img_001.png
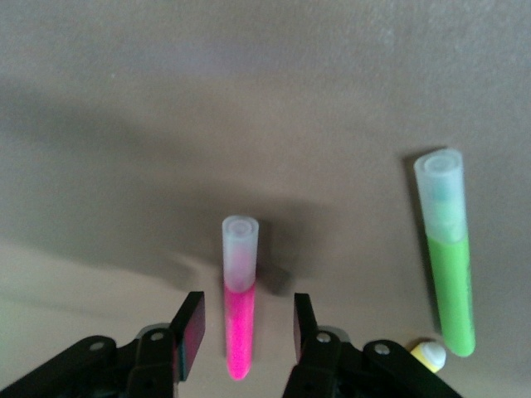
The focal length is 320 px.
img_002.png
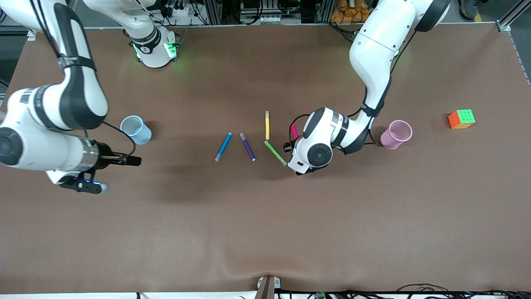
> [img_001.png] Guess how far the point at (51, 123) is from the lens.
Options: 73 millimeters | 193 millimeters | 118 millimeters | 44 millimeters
118 millimeters
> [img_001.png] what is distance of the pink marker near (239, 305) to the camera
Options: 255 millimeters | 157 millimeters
157 millimeters
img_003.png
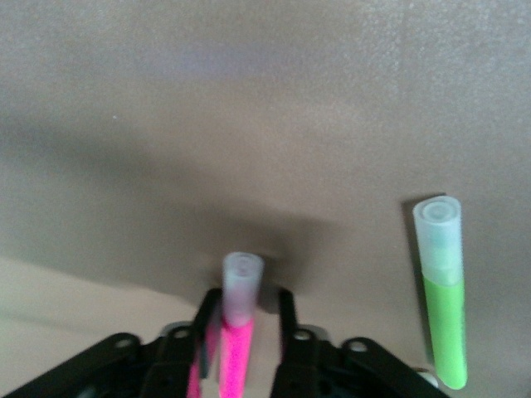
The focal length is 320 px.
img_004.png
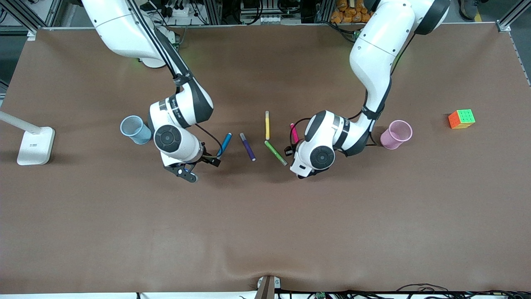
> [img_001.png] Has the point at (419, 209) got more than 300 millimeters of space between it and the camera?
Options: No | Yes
No
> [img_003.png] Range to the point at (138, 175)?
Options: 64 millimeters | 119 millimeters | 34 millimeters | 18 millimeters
119 millimeters
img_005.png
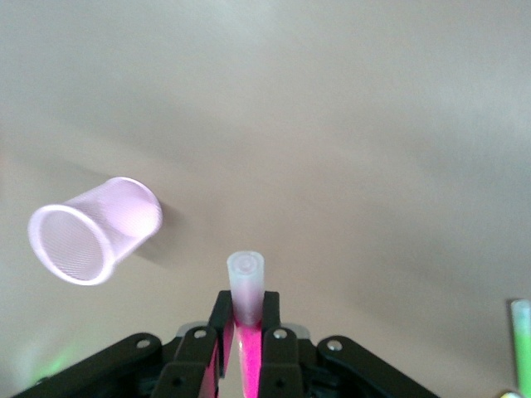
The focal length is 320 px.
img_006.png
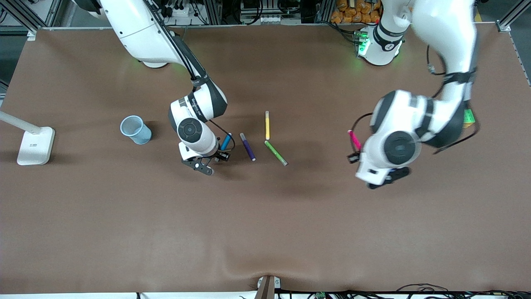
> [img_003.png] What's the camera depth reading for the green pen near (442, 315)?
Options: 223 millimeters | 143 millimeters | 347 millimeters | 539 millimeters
143 millimeters
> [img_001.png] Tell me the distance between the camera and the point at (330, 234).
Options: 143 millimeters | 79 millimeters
143 millimeters
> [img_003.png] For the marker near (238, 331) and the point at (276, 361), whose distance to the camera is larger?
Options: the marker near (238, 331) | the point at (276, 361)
the point at (276, 361)
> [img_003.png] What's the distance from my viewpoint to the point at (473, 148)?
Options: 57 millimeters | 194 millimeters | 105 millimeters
105 millimeters
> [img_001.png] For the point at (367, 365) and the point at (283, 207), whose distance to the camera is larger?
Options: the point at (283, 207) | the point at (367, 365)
the point at (283, 207)
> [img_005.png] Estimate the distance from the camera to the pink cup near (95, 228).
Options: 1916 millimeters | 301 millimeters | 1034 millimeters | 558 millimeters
301 millimeters
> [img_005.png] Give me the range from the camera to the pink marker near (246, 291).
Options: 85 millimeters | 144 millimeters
144 millimeters
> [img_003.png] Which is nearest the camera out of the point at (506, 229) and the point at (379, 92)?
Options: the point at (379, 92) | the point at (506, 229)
the point at (379, 92)
